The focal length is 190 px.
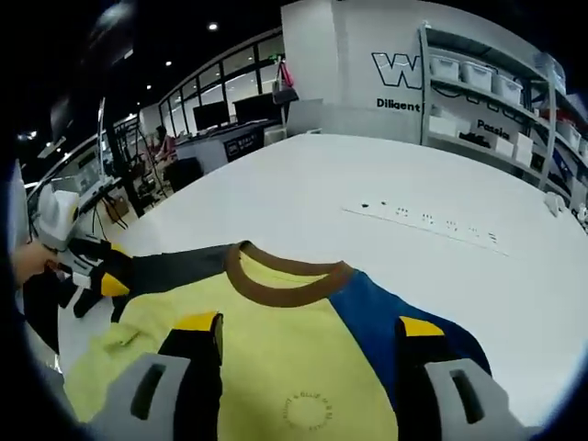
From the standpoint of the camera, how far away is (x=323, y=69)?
5.445 feet

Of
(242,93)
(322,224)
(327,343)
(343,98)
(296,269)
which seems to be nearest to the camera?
(327,343)

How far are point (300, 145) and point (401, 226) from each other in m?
0.552

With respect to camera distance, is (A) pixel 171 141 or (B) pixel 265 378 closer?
(B) pixel 265 378

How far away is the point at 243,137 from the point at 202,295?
206.6cm

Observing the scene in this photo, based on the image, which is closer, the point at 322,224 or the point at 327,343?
the point at 327,343

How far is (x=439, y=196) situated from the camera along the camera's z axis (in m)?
0.305

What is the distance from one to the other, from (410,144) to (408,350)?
808 millimetres

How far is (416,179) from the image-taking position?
36.8 centimetres

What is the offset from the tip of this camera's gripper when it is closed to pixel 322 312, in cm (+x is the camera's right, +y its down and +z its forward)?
(0.5, 1.6, 2.9)

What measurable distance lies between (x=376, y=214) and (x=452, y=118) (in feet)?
6.420

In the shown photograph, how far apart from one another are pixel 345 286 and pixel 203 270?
0.164 m

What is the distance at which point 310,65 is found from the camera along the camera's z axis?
5.526 feet

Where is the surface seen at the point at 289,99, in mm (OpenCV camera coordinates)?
(-169, -1554, 1933)

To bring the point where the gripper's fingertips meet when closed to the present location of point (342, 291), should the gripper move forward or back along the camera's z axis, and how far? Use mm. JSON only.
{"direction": "forward", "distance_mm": 44}

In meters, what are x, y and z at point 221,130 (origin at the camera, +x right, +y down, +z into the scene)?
(-0.962, -1.173, 1.911)

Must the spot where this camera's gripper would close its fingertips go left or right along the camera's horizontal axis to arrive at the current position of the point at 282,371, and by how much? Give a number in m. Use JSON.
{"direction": "left", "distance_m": 0.027}

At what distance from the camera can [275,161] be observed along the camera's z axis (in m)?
0.534

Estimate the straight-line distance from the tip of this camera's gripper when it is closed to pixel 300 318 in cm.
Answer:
3.6

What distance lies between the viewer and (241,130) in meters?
1.800

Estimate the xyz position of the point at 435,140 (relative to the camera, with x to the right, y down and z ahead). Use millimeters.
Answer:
(1405, -967, 1571)

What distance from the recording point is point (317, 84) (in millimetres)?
1810

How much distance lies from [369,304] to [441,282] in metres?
0.089

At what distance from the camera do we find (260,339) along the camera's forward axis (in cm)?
14.0

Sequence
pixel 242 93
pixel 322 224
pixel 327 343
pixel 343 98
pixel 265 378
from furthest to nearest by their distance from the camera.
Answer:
pixel 242 93 > pixel 343 98 > pixel 322 224 > pixel 327 343 > pixel 265 378

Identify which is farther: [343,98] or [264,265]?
[343,98]

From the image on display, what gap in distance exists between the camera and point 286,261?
8.28 inches
